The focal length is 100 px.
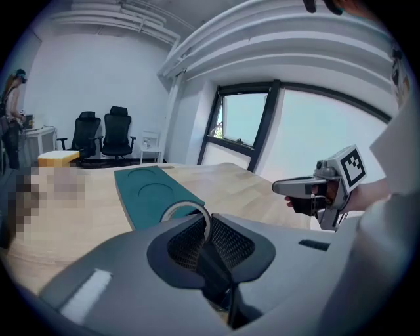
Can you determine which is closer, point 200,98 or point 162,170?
point 162,170

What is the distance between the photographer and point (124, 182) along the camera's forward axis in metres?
0.207

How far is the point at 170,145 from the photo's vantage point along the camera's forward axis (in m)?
2.174

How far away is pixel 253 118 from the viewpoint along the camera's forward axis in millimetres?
1279

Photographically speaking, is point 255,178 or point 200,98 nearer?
point 255,178

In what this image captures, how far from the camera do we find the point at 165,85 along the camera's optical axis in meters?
1.753

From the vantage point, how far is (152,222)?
0.140m

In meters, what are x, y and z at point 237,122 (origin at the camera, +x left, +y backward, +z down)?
(-0.464, -1.514, -0.725)

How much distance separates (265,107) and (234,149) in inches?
26.06

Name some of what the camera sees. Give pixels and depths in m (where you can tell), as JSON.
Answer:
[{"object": "box", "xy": [153, 192], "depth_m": 0.212}, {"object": "thin silver ring", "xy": [187, 208]}]

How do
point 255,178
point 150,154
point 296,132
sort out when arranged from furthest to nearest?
1. point 150,154
2. point 296,132
3. point 255,178

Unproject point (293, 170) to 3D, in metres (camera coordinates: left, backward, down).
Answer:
(-0.904, -0.878, 0.041)

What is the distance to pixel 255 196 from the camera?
17.81 inches

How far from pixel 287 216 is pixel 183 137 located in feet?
5.599

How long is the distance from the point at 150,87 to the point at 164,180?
2.432 m

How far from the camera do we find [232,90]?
1.253 m

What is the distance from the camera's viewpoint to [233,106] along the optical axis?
1.472 metres

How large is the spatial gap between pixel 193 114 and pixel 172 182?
147.1 centimetres
